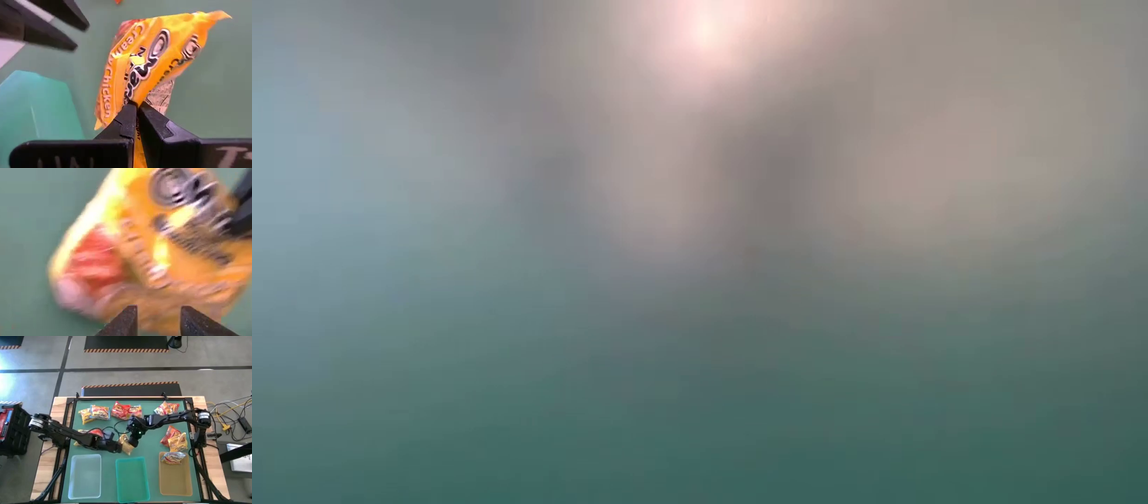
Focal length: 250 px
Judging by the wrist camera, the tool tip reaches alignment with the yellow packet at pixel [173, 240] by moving up.
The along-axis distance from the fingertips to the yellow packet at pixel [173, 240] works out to 32 mm.
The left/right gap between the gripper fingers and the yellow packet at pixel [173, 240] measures 9 mm right.
